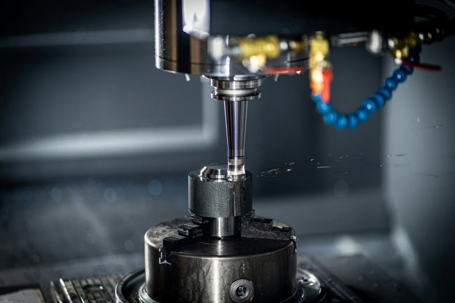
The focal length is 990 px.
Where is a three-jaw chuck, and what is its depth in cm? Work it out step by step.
Location: (220, 248)
Edges: (146, 247), (296, 248)
Size in the image = √((296 − 146)² + (248 − 247)²) = 150 px
True size ≈ 19.4 cm
Depth = focal length × true size ÷ size in the image = 990 × 19.4 ÷ 150 = 128.0 cm
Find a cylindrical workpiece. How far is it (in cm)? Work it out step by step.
Location: (218, 193)
Edges: (188, 188), (251, 198)
Size in the image = √((251 − 188)² + (198 − 188)²) = 64 px
True size ≈ 8.3 cm
Depth = focal length × true size ÷ size in the image = 990 × 8.3 ÷ 64 = 128.4 cm
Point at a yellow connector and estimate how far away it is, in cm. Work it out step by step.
Location: (318, 60)
Edges: (316, 90), (319, 32)
Size in the image = √((319 − 316)² + (90 − 32)²) = 58 px
True size ≈ 6.5 cm
Depth = focal length × true size ÷ size in the image = 990 × 6.5 ÷ 58 = 110.9 cm
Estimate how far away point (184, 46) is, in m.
1.203
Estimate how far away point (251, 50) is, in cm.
108.0
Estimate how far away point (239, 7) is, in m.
1.144
